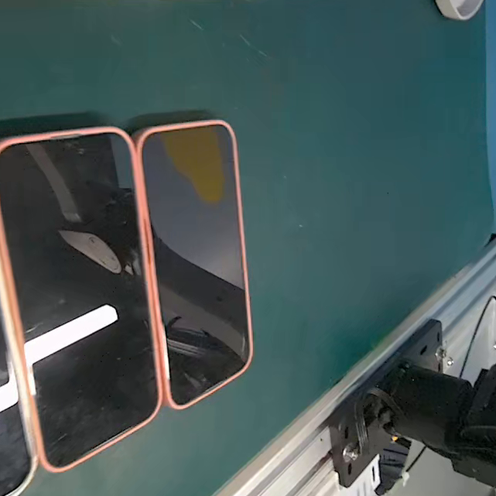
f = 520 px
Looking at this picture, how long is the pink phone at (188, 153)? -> Roughly 0.153 metres.
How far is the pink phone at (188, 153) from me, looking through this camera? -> Roughly 0.288 metres.
